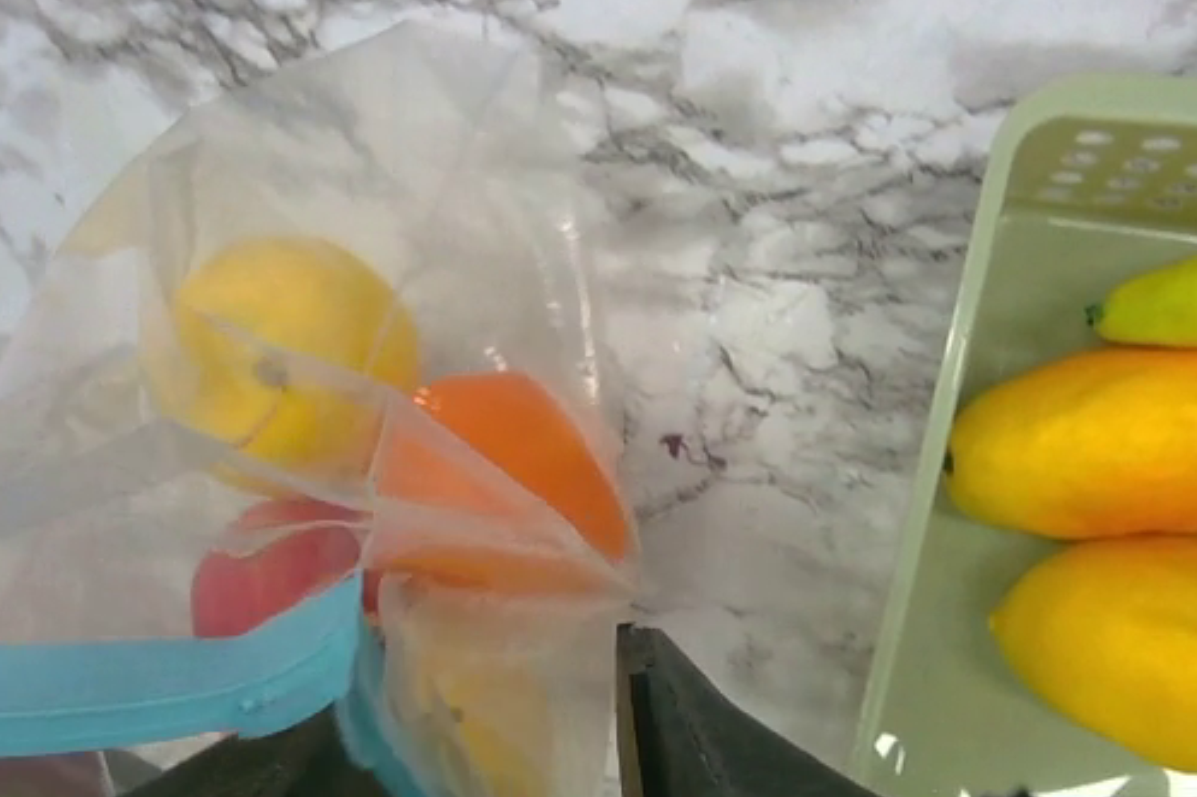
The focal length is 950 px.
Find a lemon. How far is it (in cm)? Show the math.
Position in the image: (1169, 641)
Edges: (1153, 538), (1153, 762)
Apparent size = 762 - 538 = 224 px
Actual size ≈ 6.2 cm
Depth = focal length * actual size / apparent size = 950 * 6.2 / 224 = 26.3 cm
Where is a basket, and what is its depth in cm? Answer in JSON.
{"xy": [1121, 176], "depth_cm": 25.5}
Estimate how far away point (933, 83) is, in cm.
30.3
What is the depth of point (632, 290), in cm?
34.1
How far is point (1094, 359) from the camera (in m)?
0.256
